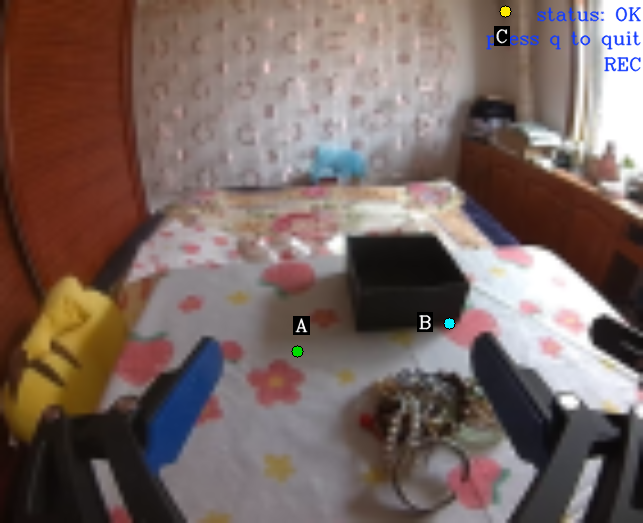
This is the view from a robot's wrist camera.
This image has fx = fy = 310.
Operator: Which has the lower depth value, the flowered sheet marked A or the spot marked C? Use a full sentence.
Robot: Out of the flowered sheet marked A and the spot marked C, closest to the camera is the flowered sheet marked A.
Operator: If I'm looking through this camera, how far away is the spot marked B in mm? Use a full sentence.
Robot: The camera sees the spot marked B at a depth of 338 mm.
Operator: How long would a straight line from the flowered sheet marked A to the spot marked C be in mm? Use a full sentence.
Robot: The vector from the flowered sheet marked A to the spot marked C has a length of 2722 mm.
